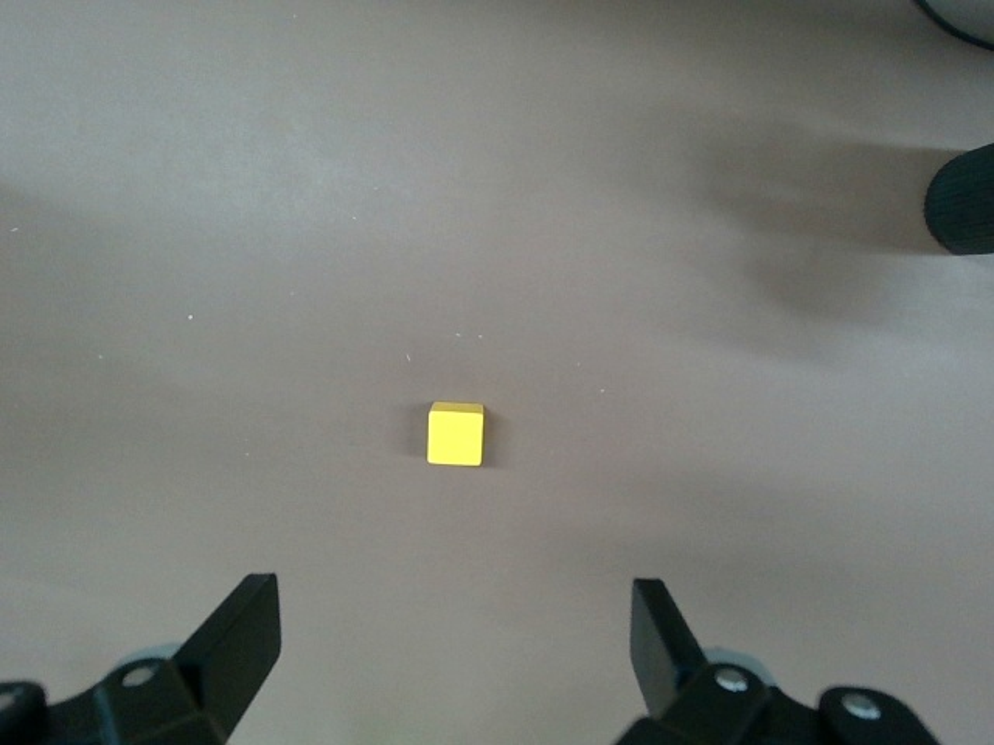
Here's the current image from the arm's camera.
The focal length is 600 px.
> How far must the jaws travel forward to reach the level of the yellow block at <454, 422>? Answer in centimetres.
39.0 centimeters
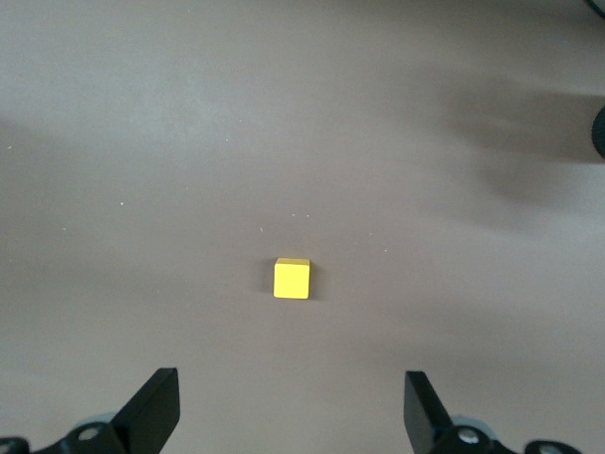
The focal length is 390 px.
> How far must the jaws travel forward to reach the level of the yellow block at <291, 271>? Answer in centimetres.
39.0 centimeters
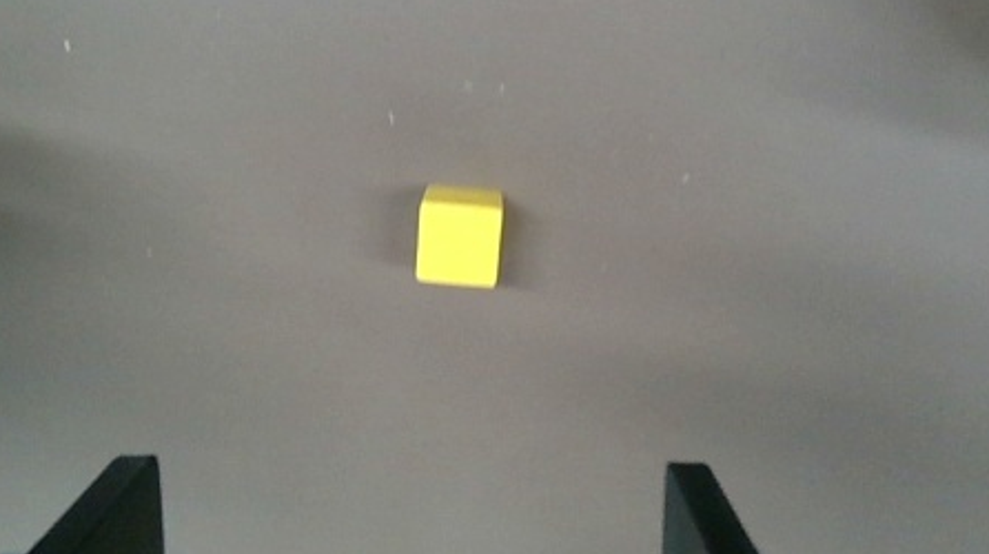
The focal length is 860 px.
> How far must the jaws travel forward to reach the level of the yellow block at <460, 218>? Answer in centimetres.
35.8 centimeters
